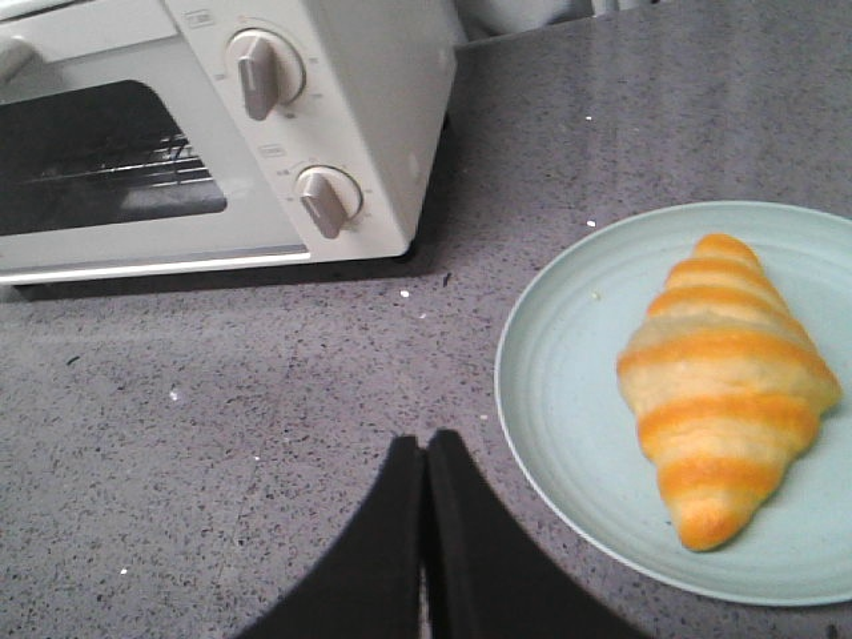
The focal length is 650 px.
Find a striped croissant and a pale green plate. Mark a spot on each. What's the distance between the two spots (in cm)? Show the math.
Striped croissant: pixel (723, 382), depth ≈ 25.4 cm
Pale green plate: pixel (558, 400), depth ≈ 31.7 cm
Difference across the image ≈ 5.4 cm
Depth difference = 31.7 − 25.4 = 6.3 cm
Distance = √(difference across the image² + depth difference²) = √(5.4² + 6.3²) = 8.3 cm
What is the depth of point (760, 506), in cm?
26.1
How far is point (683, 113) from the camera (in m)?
0.45
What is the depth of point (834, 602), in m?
0.22
